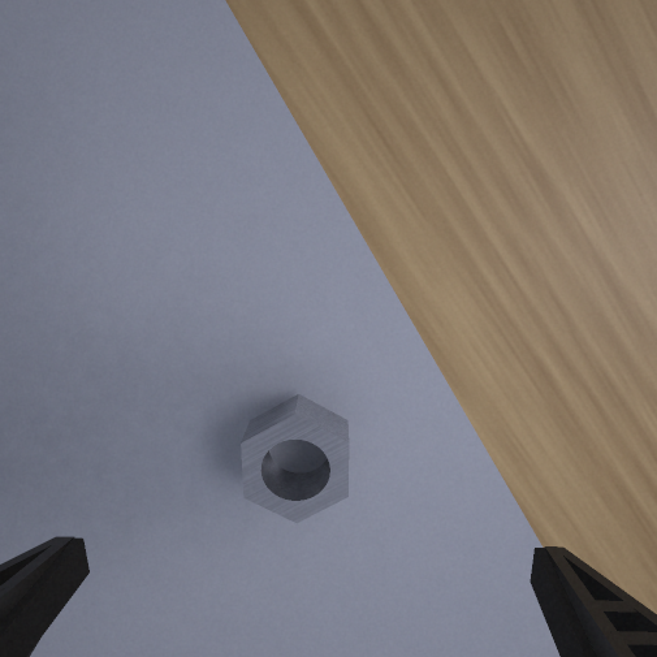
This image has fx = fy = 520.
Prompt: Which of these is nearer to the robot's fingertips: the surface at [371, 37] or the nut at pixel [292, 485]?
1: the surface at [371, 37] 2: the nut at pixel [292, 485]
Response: 2

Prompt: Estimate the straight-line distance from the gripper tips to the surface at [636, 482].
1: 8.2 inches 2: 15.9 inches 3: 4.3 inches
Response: 3

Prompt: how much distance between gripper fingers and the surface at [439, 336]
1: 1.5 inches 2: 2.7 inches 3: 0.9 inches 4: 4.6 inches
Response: 2

